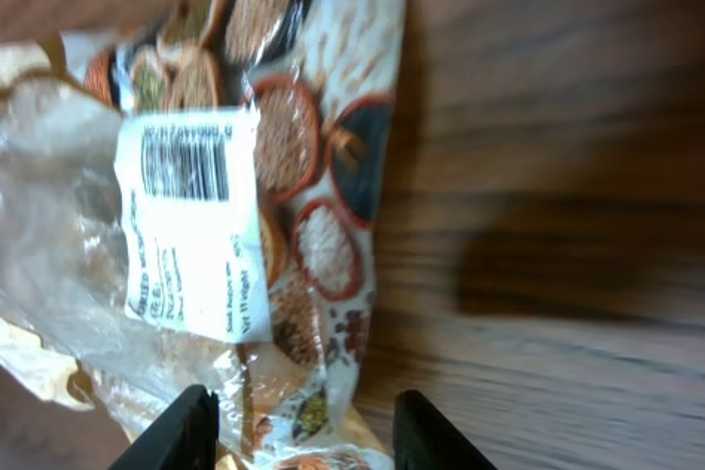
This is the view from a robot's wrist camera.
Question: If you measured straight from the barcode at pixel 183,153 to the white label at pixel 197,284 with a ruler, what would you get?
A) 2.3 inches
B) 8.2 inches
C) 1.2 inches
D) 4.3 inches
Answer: C) 1.2 inches

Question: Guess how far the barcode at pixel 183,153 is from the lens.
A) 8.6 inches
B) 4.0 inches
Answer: B) 4.0 inches

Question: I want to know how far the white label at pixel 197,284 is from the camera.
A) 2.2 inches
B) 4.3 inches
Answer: B) 4.3 inches

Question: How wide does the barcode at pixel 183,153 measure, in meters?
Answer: 0.015 meters

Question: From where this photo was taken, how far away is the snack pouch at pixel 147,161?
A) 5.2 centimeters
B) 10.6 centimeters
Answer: B) 10.6 centimeters

